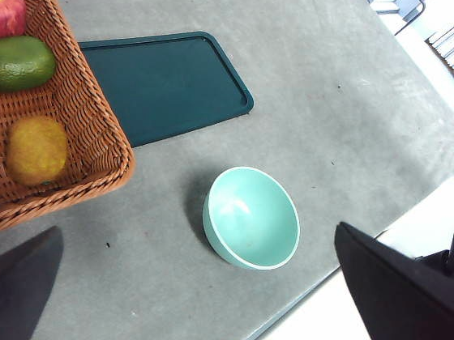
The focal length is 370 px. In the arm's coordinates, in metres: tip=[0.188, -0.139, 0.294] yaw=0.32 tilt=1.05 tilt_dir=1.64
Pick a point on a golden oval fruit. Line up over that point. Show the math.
Golden oval fruit: pixel (36, 150)
Going straight down, the gripper lands: below the picture
Offset right in the picture: about -0.078 m
Offset up in the picture: about 0.151 m
Picture right, in the arm's axes = (cos(yaw), sin(yaw)) = (cos(0.32), sin(0.32)) = (0.949, 0.315)
Picture up, in the arm's axes = (-sin(yaw), cos(yaw)) = (-0.315, 0.949)
Move = offset right * picture right + offset up * picture up = -0.078 * (0.949, 0.315) + 0.151 * (-0.315, 0.949) = (-0.122, 0.119) m
New position = tip + move = (0.188, -0.139) + (-0.122, 0.119) = (0.066, -0.020) m
Distance to move = sqrt((-0.122)^2 + 0.119^2) = 0.170 m
Lined up to begin with (within 0.02 m)? 0.170 >= 0.02, so no
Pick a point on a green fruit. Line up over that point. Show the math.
Green fruit: pixel (13, 62)
Going straight down, the gripper lands: below the picture
Offset right in the picture: about -0.122 m
Offset up in the picture: about 0.241 m
Picture right, in the arm's axes = (cos(yaw), sin(yaw)) = (cos(0.32), sin(0.32)) = (0.949, 0.315)
Picture up, in the arm's axes = (-sin(yaw), cos(yaw)) = (-0.315, 0.949)
Move = offset right * picture right + offset up * picture up = -0.122 * (0.949, 0.315) + 0.241 * (-0.315, 0.949) = (-0.192, 0.190) m
New position = tip + move = (0.188, -0.139) + (-0.192, 0.190) = (-0.004, 0.051) m
Distance to move = sqrt((-0.192)^2 + 0.190^2) = 0.270 m
Lined up to begin with (within 0.02 m)? 0.270 >= 0.02, so no
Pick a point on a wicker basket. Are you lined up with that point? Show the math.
Wicker basket: pixel (93, 125)
Going straight down, the gripper lands: below the picture
Offset right in the picture: about -0.034 m
Offset up in the picture: about 0.202 m
Picture right, in the arm's axes = (cos(yaw), sin(yaw)) = (cos(0.32), sin(0.32)) = (0.949, 0.315)
Picture up, in the arm's axes = (-sin(yaw), cos(yaw)) = (-0.315, 0.949)
Move = offset right * picture right + offset up * picture up = -0.034 * (0.949, 0.315) + 0.202 * (-0.315, 0.949) = (-0.096, 0.181) m
New position = tip + move = (0.188, -0.139) + (-0.096, 0.181) = (0.092, 0.042) m
Distance to move = sqrt((-0.096)^2 + 0.181^2) = 0.205 m
Lined up (within 0.02 m)? 0.205 >= 0.02, so no
